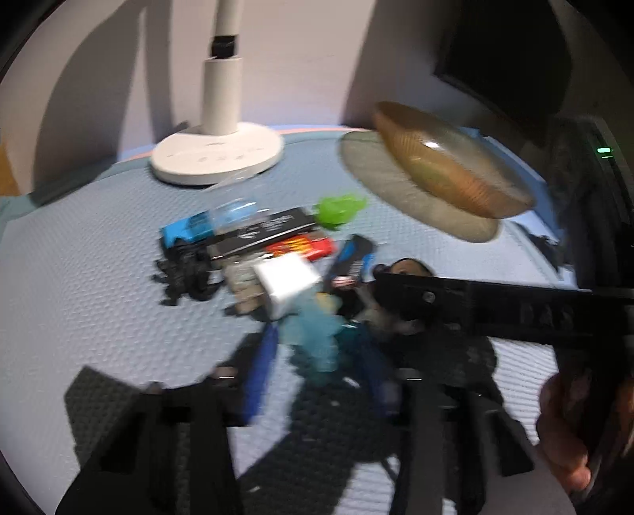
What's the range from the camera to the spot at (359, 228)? 20.6cm.
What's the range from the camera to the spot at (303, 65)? 28.1cm.
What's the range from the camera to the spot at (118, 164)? 20.9cm.
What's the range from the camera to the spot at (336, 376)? 12.4cm.
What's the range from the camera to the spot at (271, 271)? 12.7cm.
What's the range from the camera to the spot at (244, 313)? 13.8cm.
